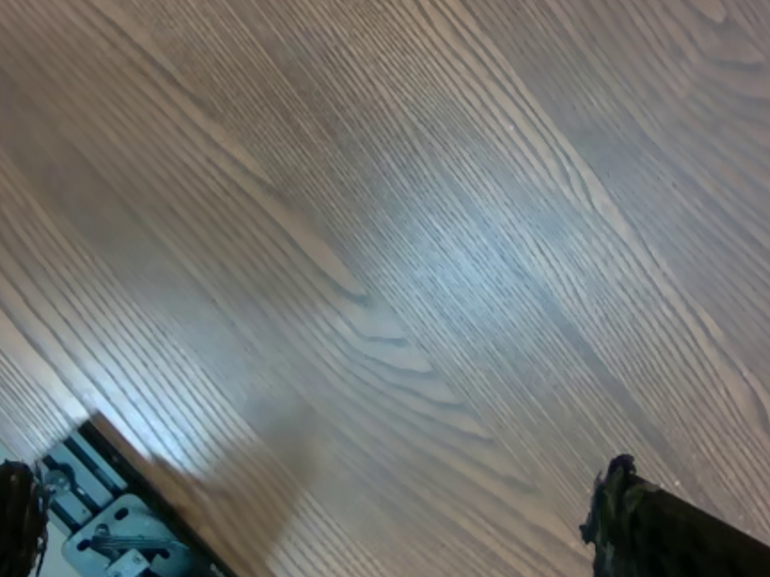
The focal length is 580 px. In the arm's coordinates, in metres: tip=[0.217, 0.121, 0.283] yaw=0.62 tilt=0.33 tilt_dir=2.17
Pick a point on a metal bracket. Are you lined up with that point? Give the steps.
Metal bracket: pixel (125, 545)
Where the gripper would land: (320, 286)
Gap right in the picture: about -0.130 m
Gap up in the picture: about -0.175 m
Picture right, in the arm's axes = (cos(yaw), sin(yaw)) = (cos(0.62), sin(0.62)) = (0.814, 0.581)
Picture up, in the arm's axes = (-sin(yaw), cos(yaw)) = (-0.581, 0.814)
Move = gap right * picture right + gap up * picture up = -0.130 * (0.814, 0.581) + (-0.175) * (-0.581, 0.814) = (-0.004, -0.218) m
Goal = tip + move = (0.217, 0.121) + (-0.004, -0.218) = (0.213, -0.097) m
Length of the move = sqrt((-0.004)^2 + (-0.218)^2) = 0.218 m
Lined up (within 0.02 m)? 0.218 >= 0.02, so no
